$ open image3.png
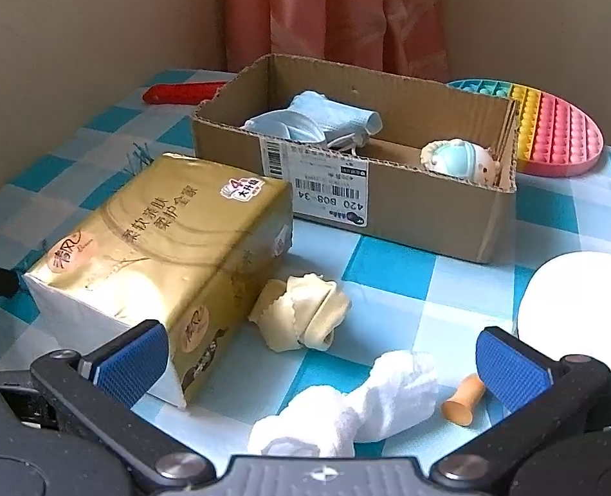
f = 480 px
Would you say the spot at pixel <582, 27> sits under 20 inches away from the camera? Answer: no
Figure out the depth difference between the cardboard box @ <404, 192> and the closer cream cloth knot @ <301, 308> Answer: 2.3 inches
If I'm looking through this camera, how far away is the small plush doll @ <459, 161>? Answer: 12.5 inches
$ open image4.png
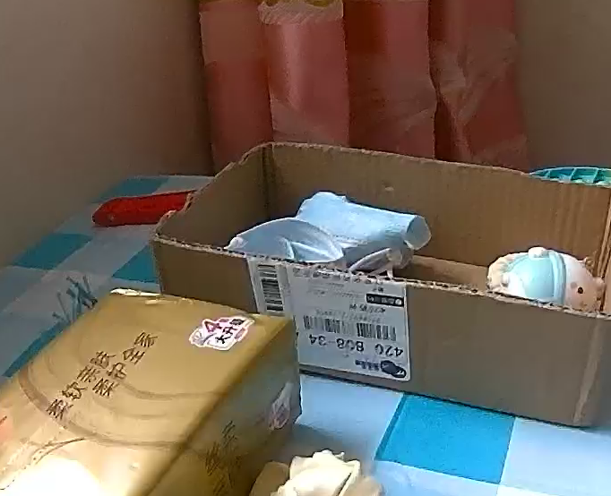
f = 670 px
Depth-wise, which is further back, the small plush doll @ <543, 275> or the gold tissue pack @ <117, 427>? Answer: the small plush doll
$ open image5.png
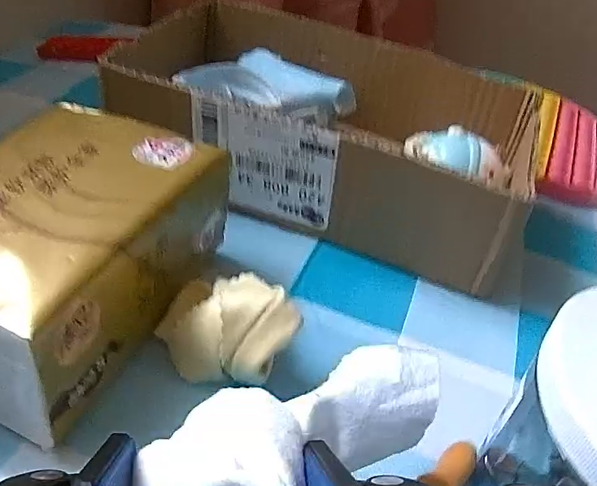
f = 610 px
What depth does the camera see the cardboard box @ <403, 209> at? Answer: 11.1 inches
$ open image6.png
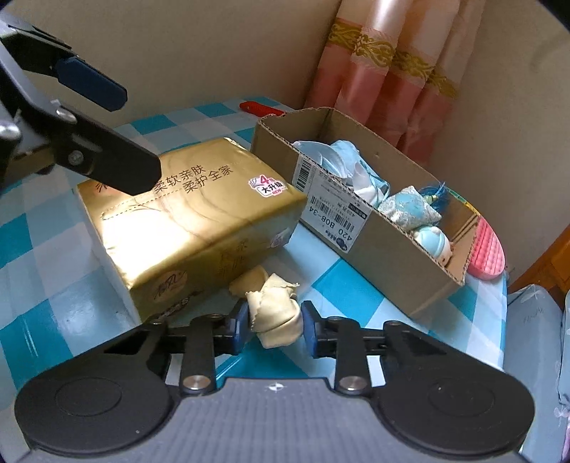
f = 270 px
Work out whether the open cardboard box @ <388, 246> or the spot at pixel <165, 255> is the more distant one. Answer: the open cardboard box @ <388, 246>
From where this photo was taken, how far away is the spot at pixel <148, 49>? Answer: 9.8 inches
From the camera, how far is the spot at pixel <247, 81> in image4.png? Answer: 27.3 inches
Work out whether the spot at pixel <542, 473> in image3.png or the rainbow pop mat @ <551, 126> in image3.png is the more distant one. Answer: the rainbow pop mat @ <551, 126> in image3.png
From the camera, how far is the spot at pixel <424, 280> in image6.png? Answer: 7.1 inches
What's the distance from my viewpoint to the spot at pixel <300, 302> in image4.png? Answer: 12.1 inches
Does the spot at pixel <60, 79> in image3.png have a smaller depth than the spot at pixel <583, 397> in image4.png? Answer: no
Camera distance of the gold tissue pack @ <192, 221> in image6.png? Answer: 5.4 inches
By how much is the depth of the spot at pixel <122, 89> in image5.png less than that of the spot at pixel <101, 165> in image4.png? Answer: 11.6 inches
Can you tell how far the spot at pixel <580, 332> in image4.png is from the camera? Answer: 10.1 inches
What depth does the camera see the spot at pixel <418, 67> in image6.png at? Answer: 15.5 inches
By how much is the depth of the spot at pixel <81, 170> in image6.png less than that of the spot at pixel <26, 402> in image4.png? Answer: 6.4 inches
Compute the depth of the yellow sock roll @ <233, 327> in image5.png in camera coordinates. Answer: 8.1 inches
